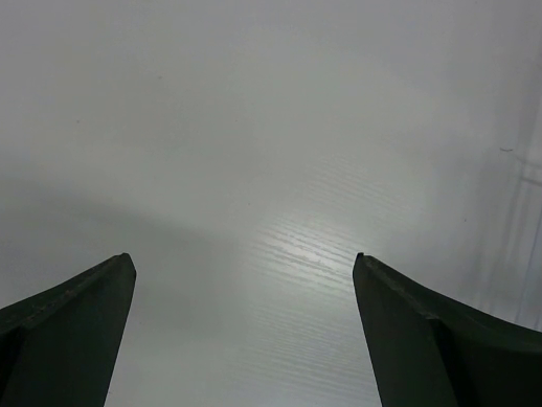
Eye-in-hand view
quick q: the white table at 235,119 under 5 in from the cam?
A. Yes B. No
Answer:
B
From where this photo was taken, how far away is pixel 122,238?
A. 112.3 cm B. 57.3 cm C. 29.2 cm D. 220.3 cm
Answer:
C
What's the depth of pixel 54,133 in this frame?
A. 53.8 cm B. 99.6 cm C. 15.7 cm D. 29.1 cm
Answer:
D
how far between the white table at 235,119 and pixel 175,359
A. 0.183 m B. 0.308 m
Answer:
A
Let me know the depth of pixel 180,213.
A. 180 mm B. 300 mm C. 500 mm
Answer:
B
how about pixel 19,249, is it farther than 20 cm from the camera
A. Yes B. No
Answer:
A
